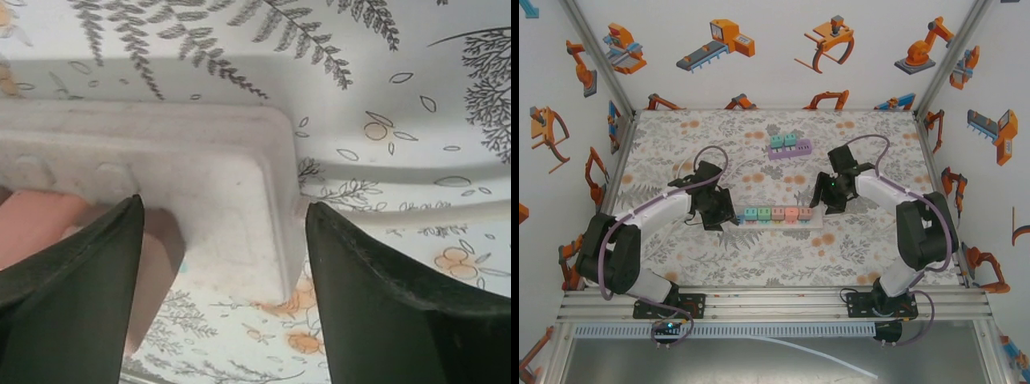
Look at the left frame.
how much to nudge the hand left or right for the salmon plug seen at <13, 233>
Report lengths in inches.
3.2in left

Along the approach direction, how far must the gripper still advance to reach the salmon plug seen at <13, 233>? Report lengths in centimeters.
about 0.5cm

